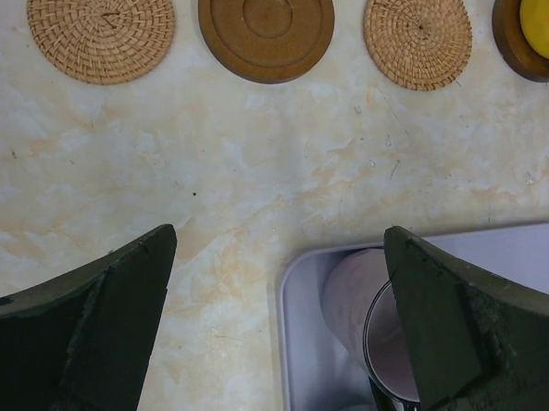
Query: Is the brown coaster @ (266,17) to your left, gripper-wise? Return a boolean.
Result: True
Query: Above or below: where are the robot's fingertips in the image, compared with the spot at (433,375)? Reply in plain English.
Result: The robot's fingertips appear above the spot at (433,375) in the image.
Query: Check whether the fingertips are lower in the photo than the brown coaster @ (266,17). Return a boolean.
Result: True.
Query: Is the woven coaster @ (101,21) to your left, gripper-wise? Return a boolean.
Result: True
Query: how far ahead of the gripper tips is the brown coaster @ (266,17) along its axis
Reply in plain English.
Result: The gripper's remaining advance to be level with the brown coaster @ (266,17) is 208 mm.
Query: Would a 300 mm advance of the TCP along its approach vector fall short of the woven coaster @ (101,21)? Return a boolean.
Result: False
